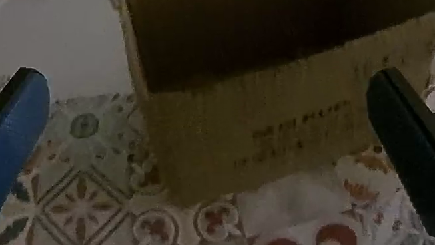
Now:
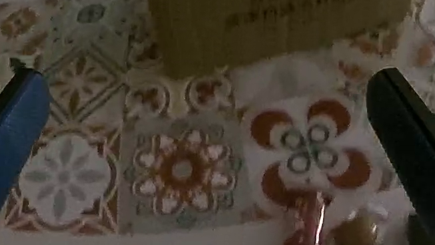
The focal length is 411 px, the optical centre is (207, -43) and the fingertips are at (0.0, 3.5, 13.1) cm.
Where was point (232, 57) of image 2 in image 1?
[238, 186]
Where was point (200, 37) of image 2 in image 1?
[207, 173]
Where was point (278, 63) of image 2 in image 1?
[284, 186]
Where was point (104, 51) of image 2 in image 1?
[104, 173]
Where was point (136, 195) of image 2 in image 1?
out of view
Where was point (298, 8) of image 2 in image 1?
[306, 143]
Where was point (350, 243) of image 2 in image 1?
out of view
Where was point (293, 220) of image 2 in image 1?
out of view
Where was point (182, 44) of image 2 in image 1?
[188, 178]
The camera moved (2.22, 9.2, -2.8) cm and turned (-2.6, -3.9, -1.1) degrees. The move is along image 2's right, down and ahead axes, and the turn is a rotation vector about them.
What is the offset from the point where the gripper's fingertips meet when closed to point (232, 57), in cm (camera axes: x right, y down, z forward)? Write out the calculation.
In image 1: (238, 186)
Lens distortion: too large to triangulate
Estimated depth ~ 33.2 cm
Right of the camera = (x - centre x) * depth / focal length = (232 - 207) * 33.2 / 411 = 2.0 cm
Down from the camera = (y - centre y) * depth / focal length = (57 - (-43)) * 33.2 / 411 = 8.1 cm
From the fingertips = (right, down, depth) - fingertips = (2.0, 8.1, 33.2) - (0.0, 3.5, 13.1) = (2.0, 4.6, 20.1) cm
Between the fingers? no
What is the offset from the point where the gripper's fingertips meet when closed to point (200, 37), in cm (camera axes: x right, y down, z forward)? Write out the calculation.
In image 1: (207, 173)
Lens distortion: too large to triangulate
Estimated depth ~ 31.1 cm
Right of the camera = (x - centre x) * depth / focal length = (200 - 207) * 31.1 / 411 = -0.5 cm
Down from the camera = (y - centre y) * depth / focal length = (37 - (-43)) * 31.1 / 411 = 6.1 cm
From the fingertips = (right, down, depth) - fingertips = (-0.5, 6.1, 31.1) - (0.0, 3.5, 13.1) = (-0.5, 2.6, 18.0) cm
Between the fingers? no
